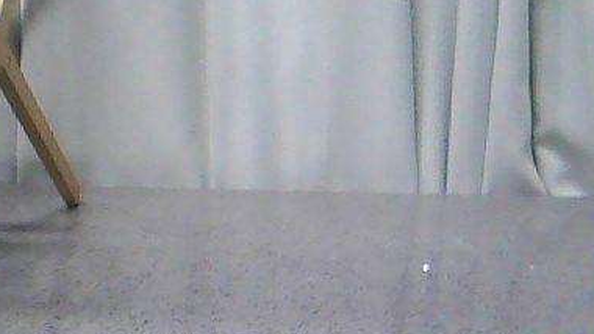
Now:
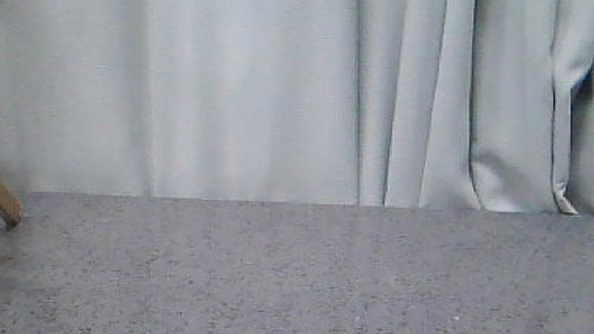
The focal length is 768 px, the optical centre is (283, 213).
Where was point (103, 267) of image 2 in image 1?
[162, 234]
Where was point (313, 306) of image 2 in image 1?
[378, 259]
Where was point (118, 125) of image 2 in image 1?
[176, 115]
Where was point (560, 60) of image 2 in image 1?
out of view
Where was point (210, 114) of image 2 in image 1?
[267, 102]
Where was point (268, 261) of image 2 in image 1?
[328, 229]
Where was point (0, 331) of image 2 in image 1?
[60, 276]
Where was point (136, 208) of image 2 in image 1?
[194, 196]
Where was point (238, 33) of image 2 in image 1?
[294, 18]
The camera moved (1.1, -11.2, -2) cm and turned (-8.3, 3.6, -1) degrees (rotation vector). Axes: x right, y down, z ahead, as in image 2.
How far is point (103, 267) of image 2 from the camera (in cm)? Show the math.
Match in image 1: (162, 234)
Lens distortion: small
With the camera's turn undone = (162, 234) rotated by (8.3, -3.6, 1) degrees = (112, 119)
Disparity in y = 119 - 267 = -148 px
Pixels from centre = 119 - 213 = -94 px
Depth = (focal length × move down - pixels from centre × move ahead) / disparity = (768 × (-11.2) - (-94) × (-2)) / (-148) = (-8601.6 - 188) / (-148) = -8789.6 / (-148) = 59.4 cm
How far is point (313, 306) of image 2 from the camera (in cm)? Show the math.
Match in image 1: (378, 259)
Lens distortion: small
With the camera's turn undone = (378, 259) rotated by (8.3, -3.6, 1) degrees = (330, 149)
Disparity in y = 149 - 306 = -157 px
Pixels from centre = 149 - 213 = -64 px
Depth = (focal length × move down - pixels from centre × move ahead) / disparity = (768 × (-11.2) - (-64) × (-2)) / (-157) = (-8601.6 - 128) / (-157) = -8729.6 / (-157) = 55.6 cm
